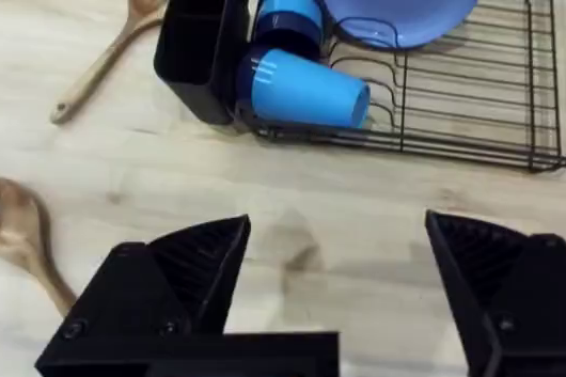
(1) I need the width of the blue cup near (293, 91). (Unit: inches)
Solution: 2.4
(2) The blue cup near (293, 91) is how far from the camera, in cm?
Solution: 37.6
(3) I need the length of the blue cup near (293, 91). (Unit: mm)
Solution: 132
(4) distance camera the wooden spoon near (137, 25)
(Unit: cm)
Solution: 48.5
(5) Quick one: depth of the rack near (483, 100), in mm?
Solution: 496
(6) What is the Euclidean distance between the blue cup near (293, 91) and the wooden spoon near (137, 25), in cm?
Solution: 25.7
